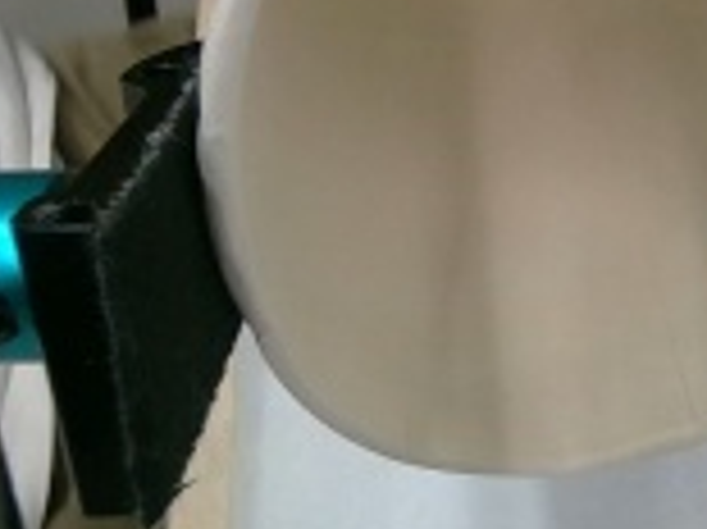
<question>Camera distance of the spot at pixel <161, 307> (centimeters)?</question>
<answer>8.2 cm</answer>
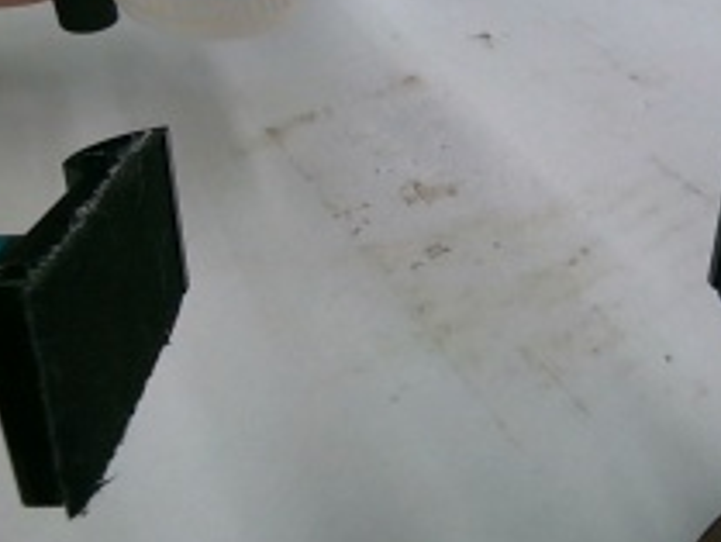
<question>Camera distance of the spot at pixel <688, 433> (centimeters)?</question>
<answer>20.9 cm</answer>
